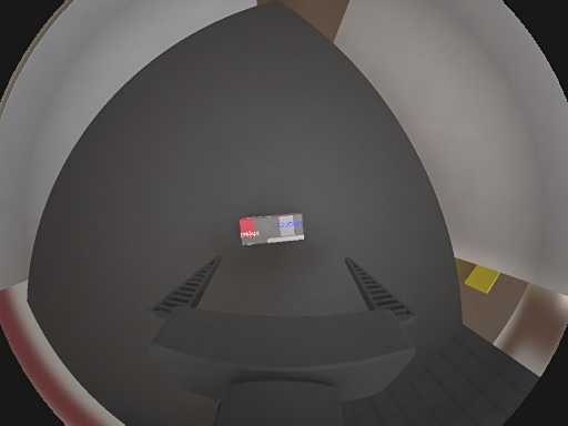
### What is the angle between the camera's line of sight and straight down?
around 4 degrees

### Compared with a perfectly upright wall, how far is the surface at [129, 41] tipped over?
around 0 degrees

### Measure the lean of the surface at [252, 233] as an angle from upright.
around 90 degrees

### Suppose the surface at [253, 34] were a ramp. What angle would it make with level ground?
around 0 degrees

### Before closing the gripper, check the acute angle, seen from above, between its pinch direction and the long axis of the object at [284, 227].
around 6 degrees

